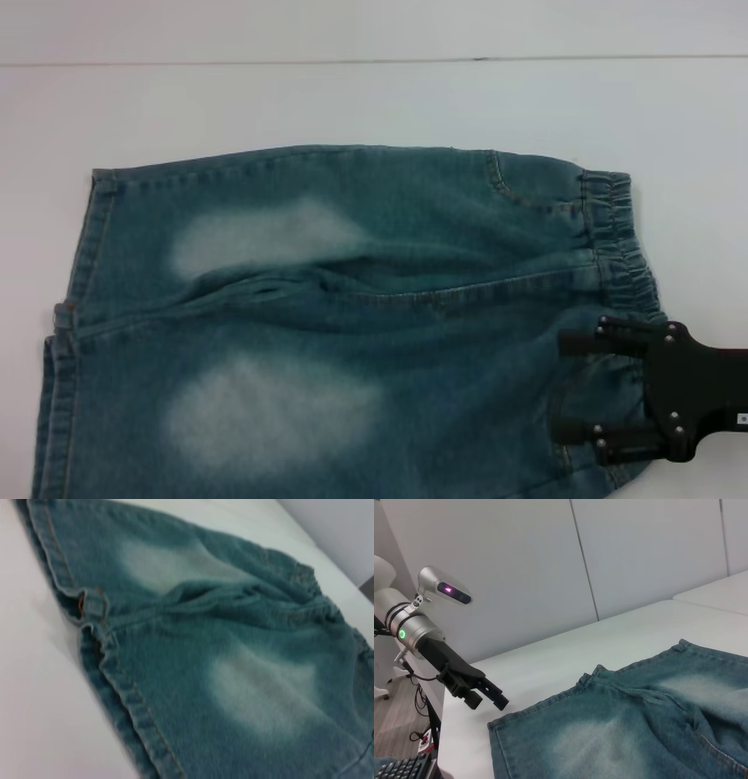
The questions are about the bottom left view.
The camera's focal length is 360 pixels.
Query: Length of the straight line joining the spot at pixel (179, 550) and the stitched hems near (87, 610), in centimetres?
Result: approximately 20 centimetres
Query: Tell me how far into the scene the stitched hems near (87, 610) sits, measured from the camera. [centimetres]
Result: approximately 25 centimetres
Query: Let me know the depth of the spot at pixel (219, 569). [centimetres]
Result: approximately 41 centimetres
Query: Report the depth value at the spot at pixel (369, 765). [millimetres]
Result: approximately 322 millimetres
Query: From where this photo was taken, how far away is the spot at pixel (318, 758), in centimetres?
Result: approximately 28 centimetres
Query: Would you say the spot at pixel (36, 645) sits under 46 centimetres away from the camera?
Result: yep
